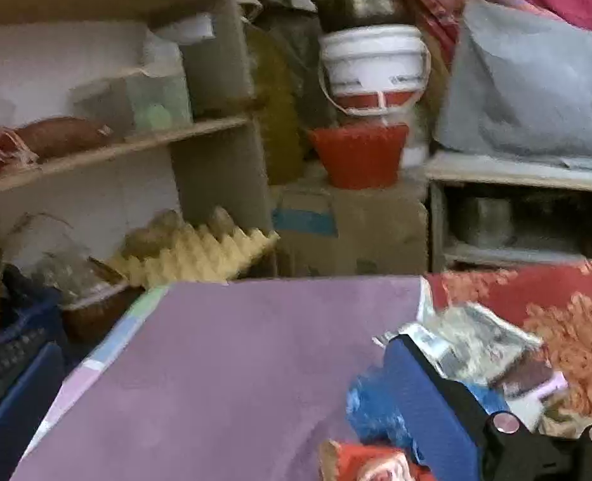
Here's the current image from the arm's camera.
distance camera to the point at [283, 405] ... 31.2 cm
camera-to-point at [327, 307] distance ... 44.6 cm
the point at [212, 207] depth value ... 93.5 cm
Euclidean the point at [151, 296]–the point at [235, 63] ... 52.0 cm
